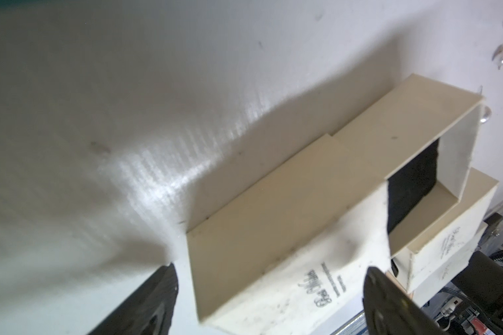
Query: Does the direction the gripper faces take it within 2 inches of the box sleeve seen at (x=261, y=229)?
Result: Yes
